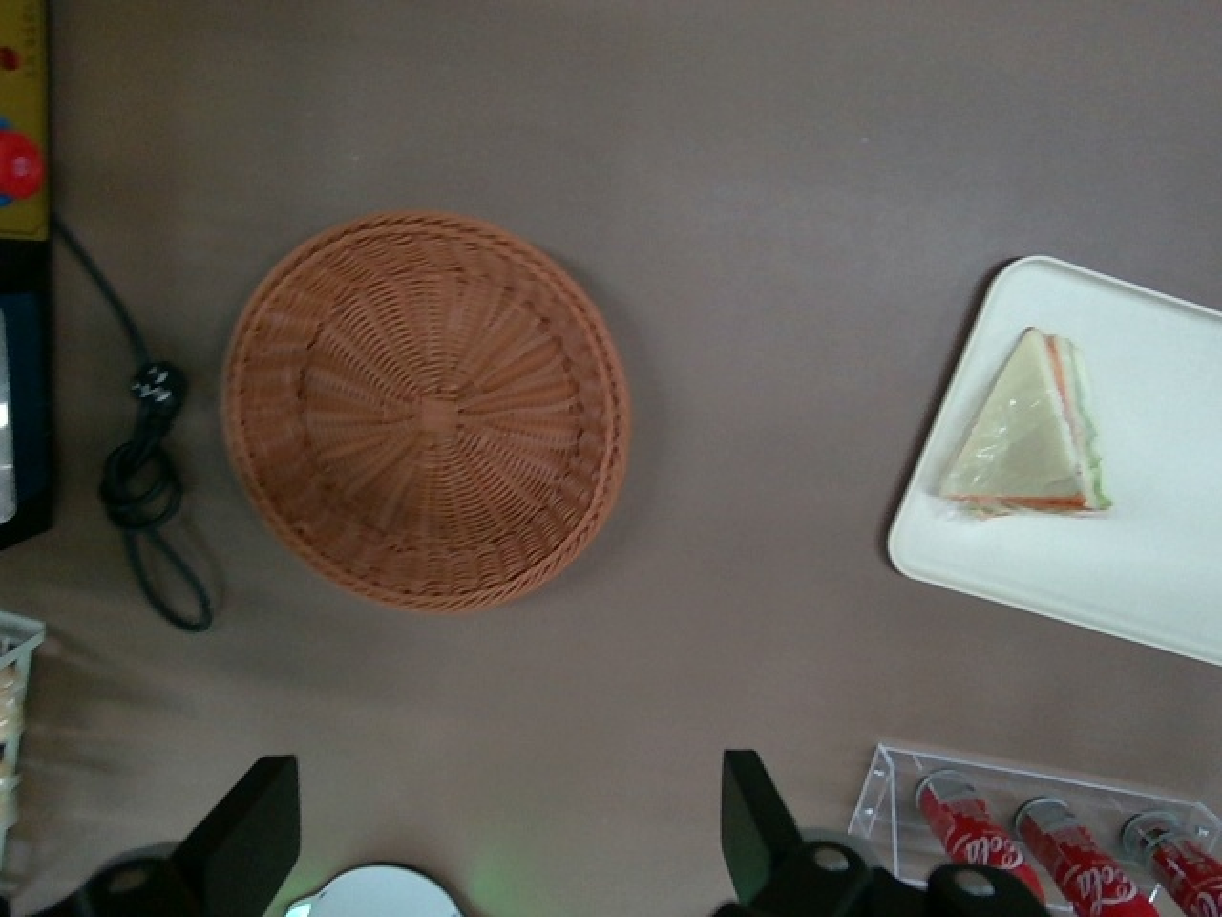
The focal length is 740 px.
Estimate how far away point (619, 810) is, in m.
0.675
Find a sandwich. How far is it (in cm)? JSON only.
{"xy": [1028, 457], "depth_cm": 58.5}
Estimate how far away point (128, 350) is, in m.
0.579
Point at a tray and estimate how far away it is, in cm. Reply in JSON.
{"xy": [1131, 572], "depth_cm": 61.2}
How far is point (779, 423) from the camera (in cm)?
58.8
